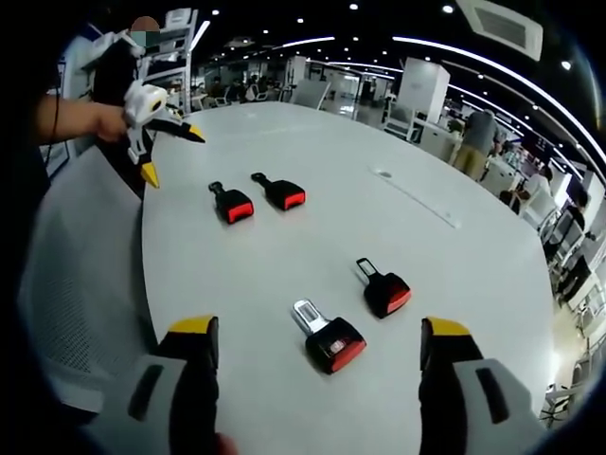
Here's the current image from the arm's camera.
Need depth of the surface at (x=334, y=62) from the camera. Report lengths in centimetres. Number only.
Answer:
477.9
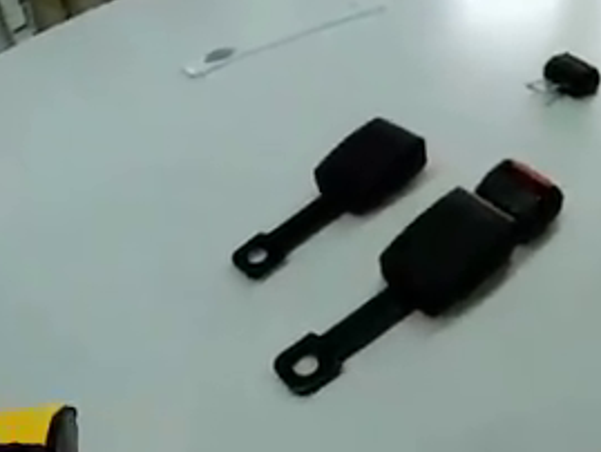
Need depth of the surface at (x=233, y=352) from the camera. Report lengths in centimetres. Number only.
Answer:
26.8
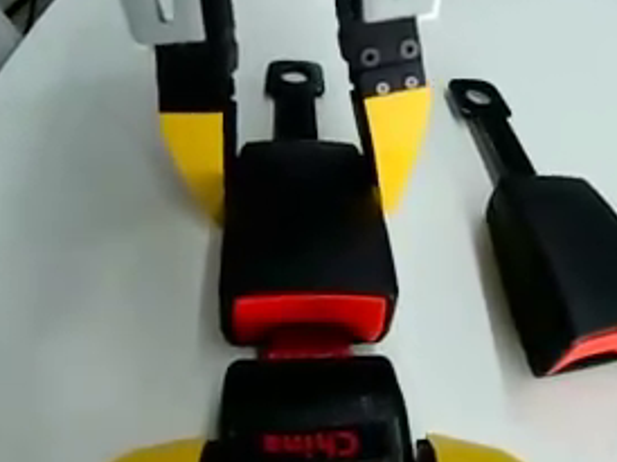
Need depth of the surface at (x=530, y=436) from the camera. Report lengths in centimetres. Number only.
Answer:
13.3
